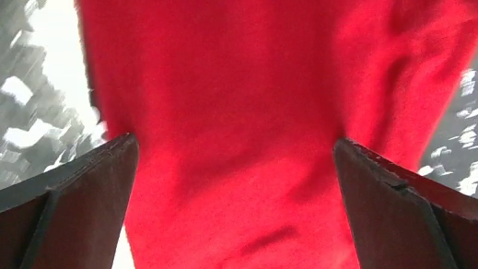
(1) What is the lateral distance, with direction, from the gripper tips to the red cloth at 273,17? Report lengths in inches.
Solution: 0.6 in to the right.
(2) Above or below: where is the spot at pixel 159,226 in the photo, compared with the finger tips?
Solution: Below.
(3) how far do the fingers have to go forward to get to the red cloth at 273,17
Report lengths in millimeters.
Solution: 36 mm.
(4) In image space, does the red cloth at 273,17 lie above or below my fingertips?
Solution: Above.
